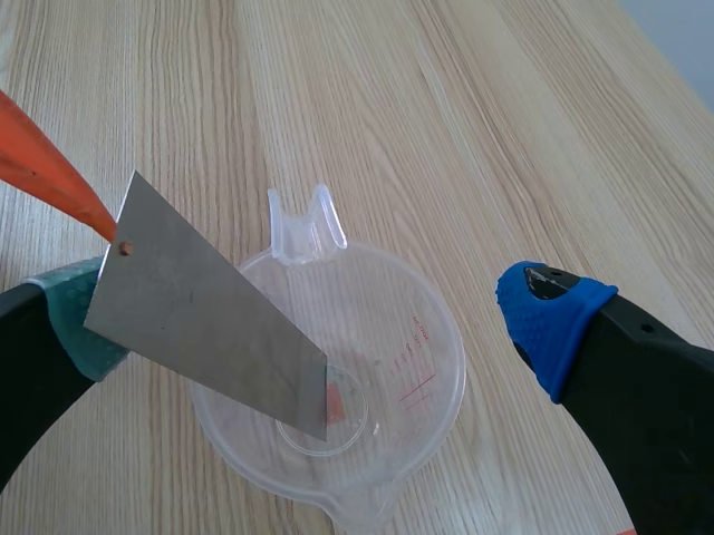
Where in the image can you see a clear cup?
(445, 323)

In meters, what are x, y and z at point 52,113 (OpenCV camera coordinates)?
(-0.214, -0.105, 0.297)

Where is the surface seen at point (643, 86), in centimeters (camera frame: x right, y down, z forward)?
(25.2, -16.2, 39.0)

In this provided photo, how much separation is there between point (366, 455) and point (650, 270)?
0.225 meters

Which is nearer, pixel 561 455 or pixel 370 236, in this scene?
pixel 561 455

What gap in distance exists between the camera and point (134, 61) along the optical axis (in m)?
0.329

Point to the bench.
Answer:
(502,134)

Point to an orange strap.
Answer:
(40, 167)

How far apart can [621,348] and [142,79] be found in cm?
35.7

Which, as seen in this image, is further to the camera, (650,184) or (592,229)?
(650,184)

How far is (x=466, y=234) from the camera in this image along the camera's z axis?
0.287m

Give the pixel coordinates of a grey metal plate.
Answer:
(212, 334)

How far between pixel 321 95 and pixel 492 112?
136 mm

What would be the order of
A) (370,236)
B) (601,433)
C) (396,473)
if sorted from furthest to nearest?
(370,236), (396,473), (601,433)

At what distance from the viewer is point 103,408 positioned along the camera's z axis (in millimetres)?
212

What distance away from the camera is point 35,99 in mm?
300

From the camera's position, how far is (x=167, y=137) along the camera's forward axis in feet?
0.975

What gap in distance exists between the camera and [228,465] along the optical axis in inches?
8.12

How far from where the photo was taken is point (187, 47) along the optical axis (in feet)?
1.127

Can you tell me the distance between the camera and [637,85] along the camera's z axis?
0.390 metres

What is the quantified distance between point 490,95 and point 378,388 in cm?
26.0
